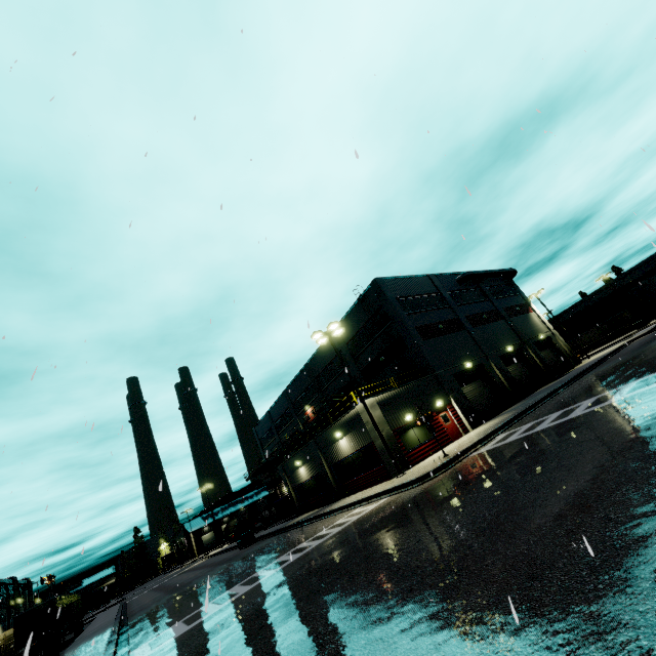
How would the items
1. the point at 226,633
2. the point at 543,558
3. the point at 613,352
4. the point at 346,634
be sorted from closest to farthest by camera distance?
the point at 543,558 < the point at 346,634 < the point at 226,633 < the point at 613,352

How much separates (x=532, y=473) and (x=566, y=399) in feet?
40.2

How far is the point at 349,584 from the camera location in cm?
652

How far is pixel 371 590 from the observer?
5641mm

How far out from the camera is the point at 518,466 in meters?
8.70

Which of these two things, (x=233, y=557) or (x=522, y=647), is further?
(x=233, y=557)

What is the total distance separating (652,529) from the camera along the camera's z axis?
3.43m

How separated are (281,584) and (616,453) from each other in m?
9.01

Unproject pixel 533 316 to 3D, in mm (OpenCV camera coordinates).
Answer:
(25709, -1475, 41031)

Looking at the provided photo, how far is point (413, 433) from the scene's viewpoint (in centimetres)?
2222

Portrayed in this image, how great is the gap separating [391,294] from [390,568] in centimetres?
2501

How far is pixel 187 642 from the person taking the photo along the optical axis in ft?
28.1

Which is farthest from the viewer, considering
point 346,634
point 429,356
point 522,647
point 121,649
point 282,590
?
point 429,356

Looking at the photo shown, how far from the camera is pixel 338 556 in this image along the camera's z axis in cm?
924

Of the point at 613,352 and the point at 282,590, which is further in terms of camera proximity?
the point at 613,352

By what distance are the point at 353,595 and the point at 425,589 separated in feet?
6.12

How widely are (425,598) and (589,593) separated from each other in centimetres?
218

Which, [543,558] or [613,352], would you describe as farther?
[613,352]

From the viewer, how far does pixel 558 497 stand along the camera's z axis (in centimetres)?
545

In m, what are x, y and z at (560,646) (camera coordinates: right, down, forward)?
(1.85, 2.54, 2.62)

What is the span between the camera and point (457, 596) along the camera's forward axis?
4.09 m

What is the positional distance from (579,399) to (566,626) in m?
15.1

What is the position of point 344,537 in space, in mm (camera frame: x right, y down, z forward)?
(586, 7264, 11367)
